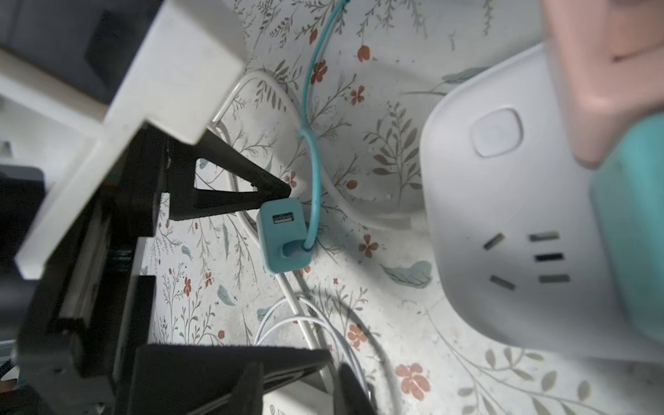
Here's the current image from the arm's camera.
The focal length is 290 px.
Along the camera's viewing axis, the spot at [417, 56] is 176 mm out.
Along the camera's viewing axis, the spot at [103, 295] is 100 mm out.
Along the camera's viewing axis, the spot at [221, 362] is 90 mm out.
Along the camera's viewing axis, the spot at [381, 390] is 164 mm out.
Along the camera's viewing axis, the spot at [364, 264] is 181 mm out.
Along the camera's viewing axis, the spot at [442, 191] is 128 mm out.
